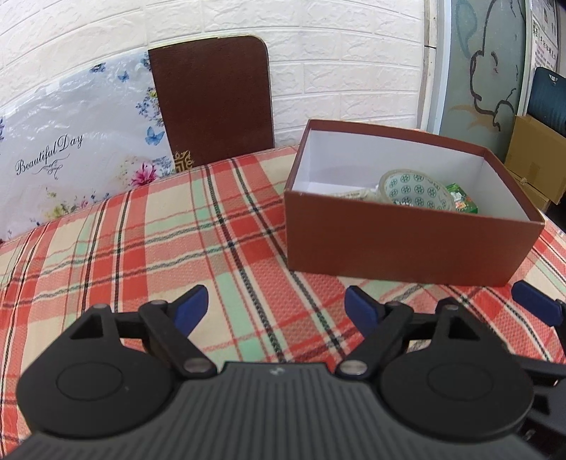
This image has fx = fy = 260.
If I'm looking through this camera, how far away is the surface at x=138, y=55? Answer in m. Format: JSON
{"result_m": 0.312}
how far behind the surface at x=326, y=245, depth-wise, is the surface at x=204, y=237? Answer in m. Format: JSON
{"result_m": 0.084}
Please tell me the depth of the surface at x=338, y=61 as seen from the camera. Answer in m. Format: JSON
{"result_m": 0.464}
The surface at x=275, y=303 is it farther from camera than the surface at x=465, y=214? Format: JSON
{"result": true}
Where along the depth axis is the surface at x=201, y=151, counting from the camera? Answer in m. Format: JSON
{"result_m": 0.455}
